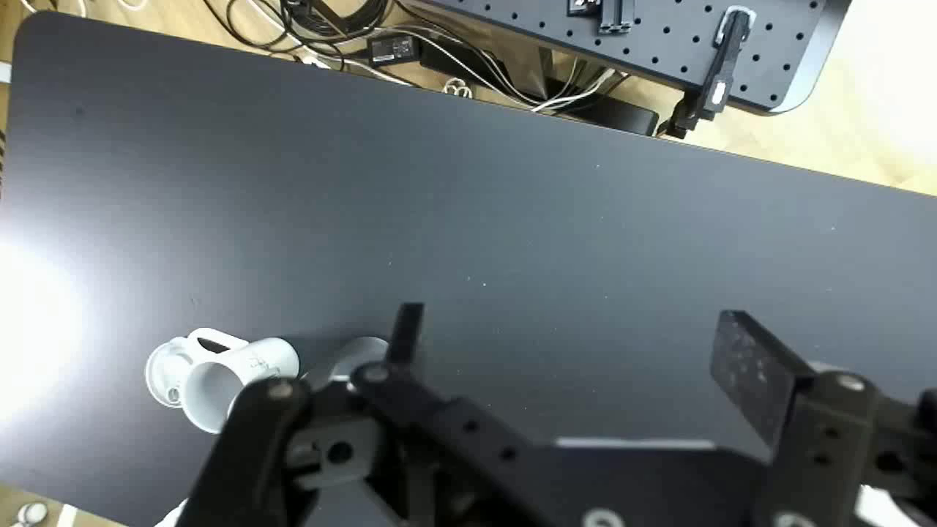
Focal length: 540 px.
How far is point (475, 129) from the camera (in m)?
0.64
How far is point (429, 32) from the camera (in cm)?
136.2
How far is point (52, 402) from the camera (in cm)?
78.7
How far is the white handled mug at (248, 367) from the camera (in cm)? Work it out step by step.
Actual size ≈ 14.1 cm
Edge pixels: (185, 414), (285, 341)
Size in the image = √((285 - 185)² + (414 - 341)²) = 124 px
Distance = focal length · actual size / size in the image = 540 · 14.1 / 124 = 61.4 cm
